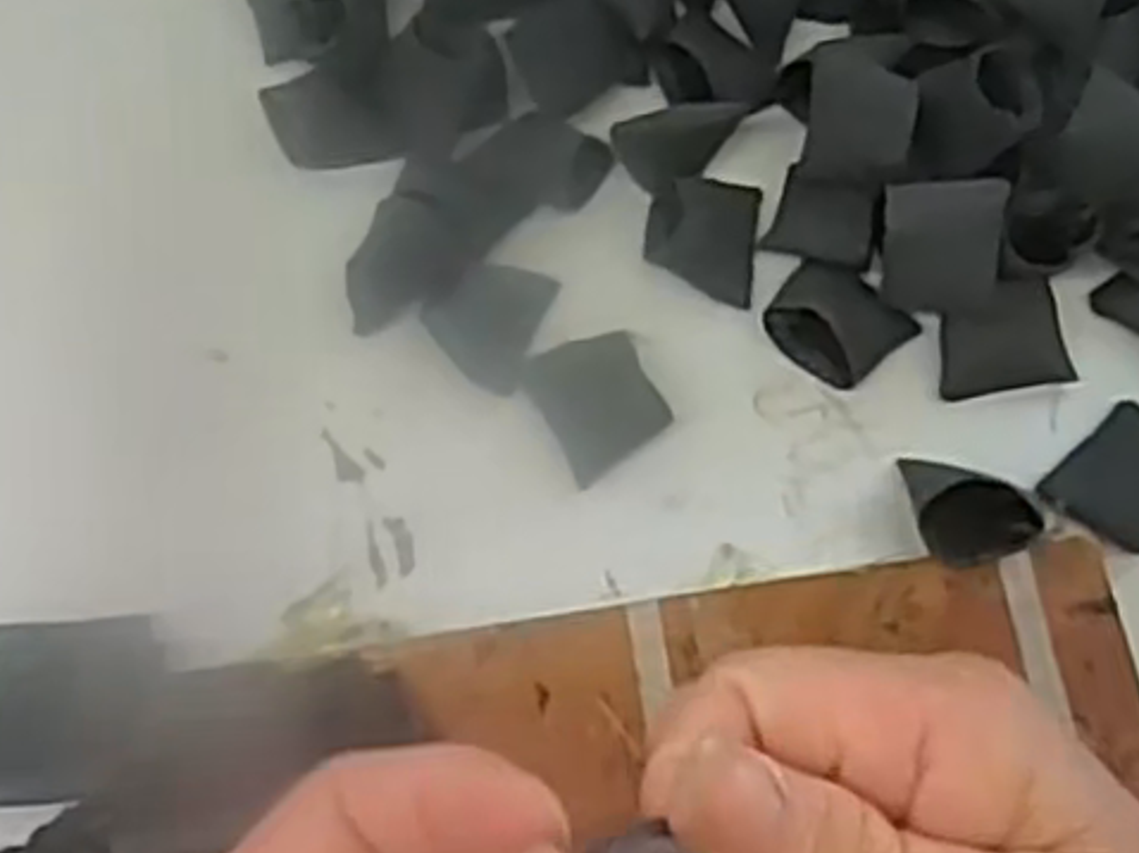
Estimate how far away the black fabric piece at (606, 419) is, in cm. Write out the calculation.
Edges: (564, 342), (628, 456)
Real size ≈ 4.0 cm
Apparent size = √((628 − 564)² + (456 − 342)²) = 131 px
Focal length ≈ 1510 px
Distance = focal length × real size ÷ apparent size = 1510 × 4.0 ÷ 131 = 46.1 cm
